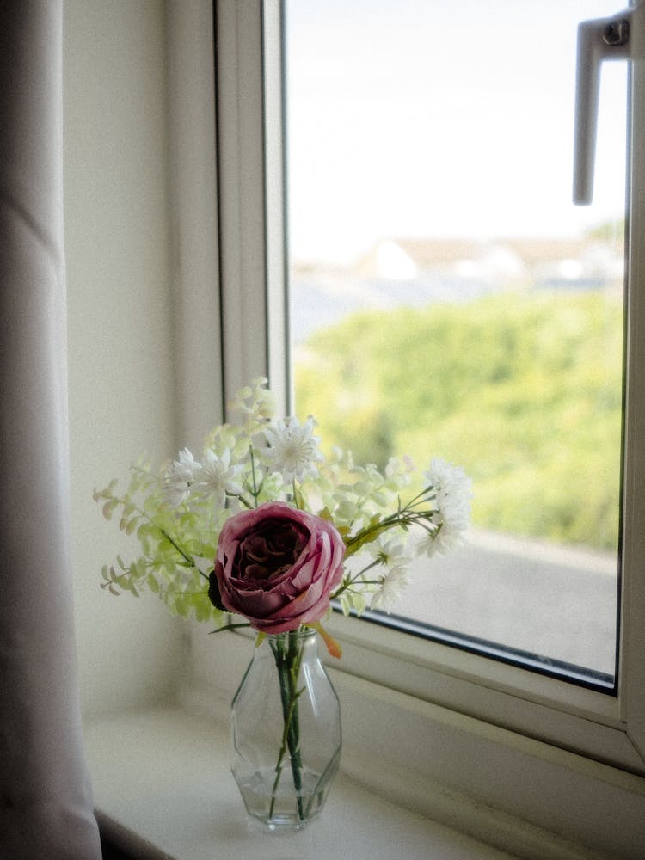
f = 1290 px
Q1. Exceeds 3.2 cm in width: the clear glass vase near <286, 731>?
Options: No | Yes
A1. Yes

Q2. How wide is the pink rose near <278, 567> from the gripper's point of view?
Options: 6.0 cm | 8.5 cm | 4.2 cm | 12.1 cm
A2. 8.5 cm

Q3. Does the flower bouquet near <280, 568> fit in 50 cm of space side to side?
Options: Yes | No
A3. Yes

Q4. What's the range from the camera to the green stem in vase near <288, 713>?
Options: 85.0 cm | 41.4 cm | 9.8 cm | 20.1 cm
A4. 85.0 cm

Q5. Could you tell me how long the clear glass vase near <286, 731> is in the real world?
Options: 37.0 cm | 22.3 cm | 13.4 cm | 8.1 cm
A5. 13.4 cm

Q6. Whats the length of the window handle near <589, 89>
Options: 7.0 cm | 11.4 cm | 4.3 cm
A6. 11.4 cm

